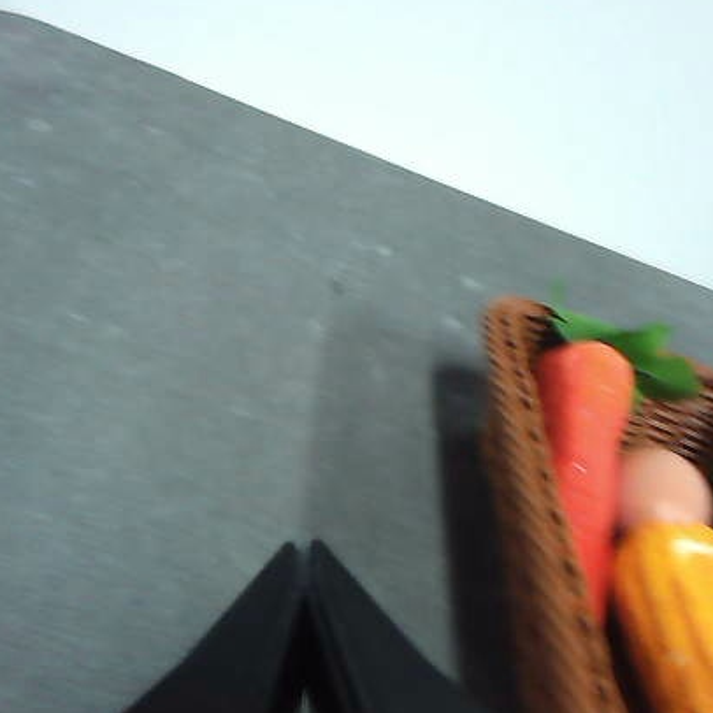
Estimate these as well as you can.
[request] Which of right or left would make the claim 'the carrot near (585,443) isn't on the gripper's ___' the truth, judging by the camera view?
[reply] left
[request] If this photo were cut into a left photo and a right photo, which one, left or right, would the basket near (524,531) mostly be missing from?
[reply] left
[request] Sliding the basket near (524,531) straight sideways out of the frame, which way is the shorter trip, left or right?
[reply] right
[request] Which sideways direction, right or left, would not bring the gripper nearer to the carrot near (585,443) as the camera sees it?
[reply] left
